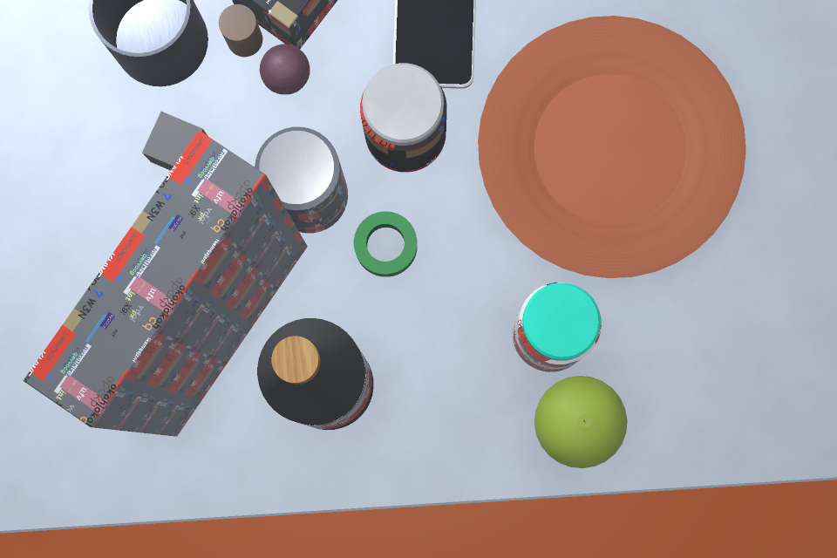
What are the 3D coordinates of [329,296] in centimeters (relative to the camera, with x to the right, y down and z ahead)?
(-7.6, 1.5, 124.1)

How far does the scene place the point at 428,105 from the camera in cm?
114.7

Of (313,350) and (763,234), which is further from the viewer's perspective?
(763,234)

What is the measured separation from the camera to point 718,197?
123.5 cm

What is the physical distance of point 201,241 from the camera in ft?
3.056

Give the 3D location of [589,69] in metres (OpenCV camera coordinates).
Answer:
(0.147, -0.180, 1.257)

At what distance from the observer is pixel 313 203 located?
113.0 cm

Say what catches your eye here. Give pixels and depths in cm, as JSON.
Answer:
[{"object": "cylinder", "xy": [241, 30], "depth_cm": 122.0}, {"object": "cube", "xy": [169, 140], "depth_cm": 122.0}]

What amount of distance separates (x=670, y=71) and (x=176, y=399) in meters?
0.501

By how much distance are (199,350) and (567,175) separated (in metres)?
0.360

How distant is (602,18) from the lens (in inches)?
49.35

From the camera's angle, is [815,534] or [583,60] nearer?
[583,60]

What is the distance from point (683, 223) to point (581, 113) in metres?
0.128

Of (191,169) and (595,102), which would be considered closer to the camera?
(191,169)

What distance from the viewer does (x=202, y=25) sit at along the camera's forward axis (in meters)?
1.242

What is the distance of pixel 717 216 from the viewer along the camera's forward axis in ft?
4.040

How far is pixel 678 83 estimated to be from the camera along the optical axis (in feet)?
4.106

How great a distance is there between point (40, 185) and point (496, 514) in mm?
871
